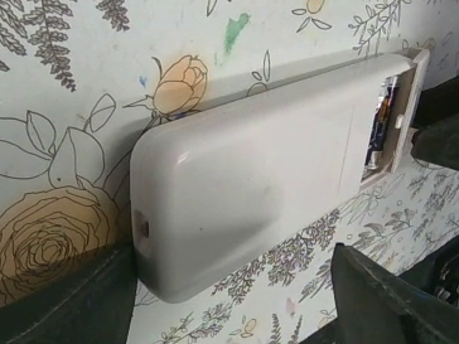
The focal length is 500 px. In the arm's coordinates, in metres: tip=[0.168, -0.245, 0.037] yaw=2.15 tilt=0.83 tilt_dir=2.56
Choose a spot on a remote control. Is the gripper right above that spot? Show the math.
Remote control: pixel (247, 184)
Where the gripper would land: (228, 251)
Error right in the picture ≈ 0.009 m
Error up in the picture ≈ 0.021 m
Picture right, in the arm's axes = (cos(yaw), sin(yaw)) = (cos(2.15), sin(2.15)) = (-0.547, 0.837)
Picture up, in the arm's axes = (-sin(yaw), cos(yaw)) = (-0.837, -0.547)
Move = error right * picture right + error up * picture up = 0.009 * (-0.547, 0.837) + 0.021 * (-0.837, -0.547) = (-0.022, -0.004) m
Target = tip + move = (0.168, -0.245) + (-0.022, -0.004) = (0.146, -0.249) m
Length of the move = sqrt((-0.022)^2 + (-0.004)^2) = 0.022 m
Lined up (within 0.02 m)? 0.022 >= 0.02, so no
